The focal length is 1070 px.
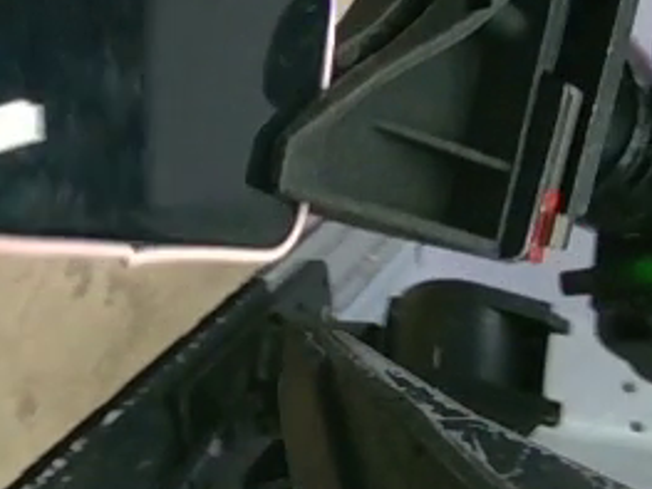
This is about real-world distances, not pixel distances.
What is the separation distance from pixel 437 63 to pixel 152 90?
4.06 inches

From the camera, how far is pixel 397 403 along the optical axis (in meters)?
0.115

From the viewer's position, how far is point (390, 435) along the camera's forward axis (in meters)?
0.113

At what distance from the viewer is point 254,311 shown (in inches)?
23.92

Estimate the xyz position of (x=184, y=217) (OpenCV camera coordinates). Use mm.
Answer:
(-30, -6, 225)

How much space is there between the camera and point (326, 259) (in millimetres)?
707

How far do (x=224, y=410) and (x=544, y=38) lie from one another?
317mm

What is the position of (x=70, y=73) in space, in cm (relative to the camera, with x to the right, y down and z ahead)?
(-4.6, -3.1, 18.8)

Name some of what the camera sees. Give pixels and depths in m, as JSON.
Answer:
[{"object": "phone", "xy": [33, 53], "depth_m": 0.179}]

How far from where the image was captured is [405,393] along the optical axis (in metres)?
0.117

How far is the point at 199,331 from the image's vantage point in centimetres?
56.1

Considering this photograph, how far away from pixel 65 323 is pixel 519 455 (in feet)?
1.200

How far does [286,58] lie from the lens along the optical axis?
0.247m

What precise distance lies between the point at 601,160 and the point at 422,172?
75 mm

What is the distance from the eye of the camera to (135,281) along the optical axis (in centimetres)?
50.1
